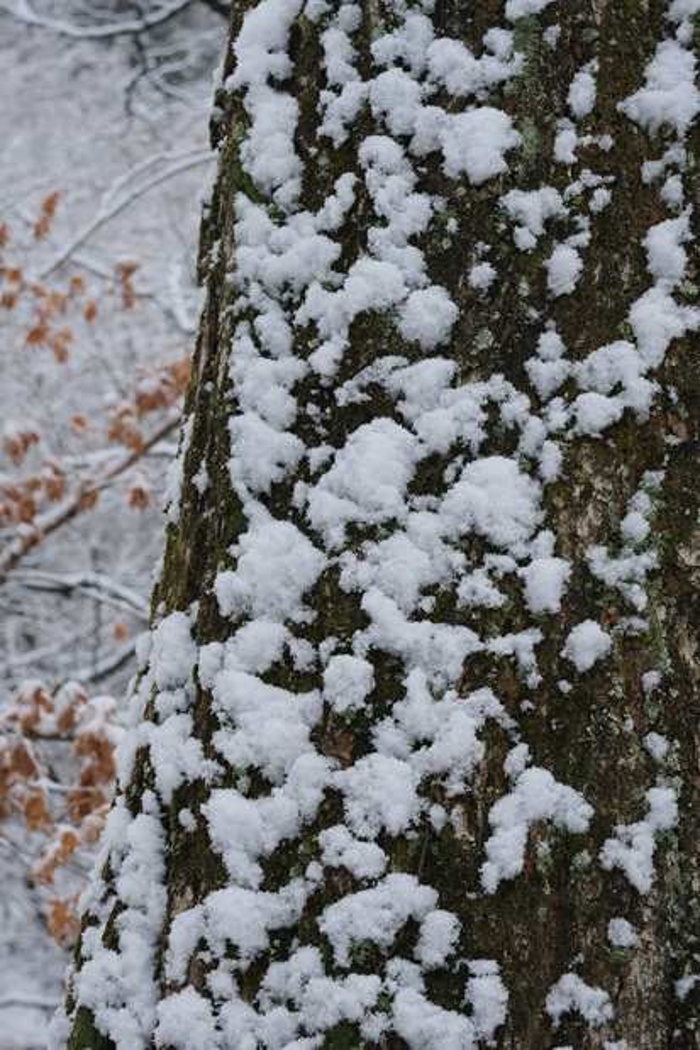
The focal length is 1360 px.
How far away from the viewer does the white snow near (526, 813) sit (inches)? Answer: 42.3 in, roughly.
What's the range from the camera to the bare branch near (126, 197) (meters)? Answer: It's about 4.347 m away.
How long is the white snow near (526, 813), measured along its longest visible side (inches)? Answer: My estimate is 4.0 in.
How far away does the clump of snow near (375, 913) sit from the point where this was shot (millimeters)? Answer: About 1057 mm.
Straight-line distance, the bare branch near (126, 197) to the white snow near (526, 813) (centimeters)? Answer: About 361.3 cm.
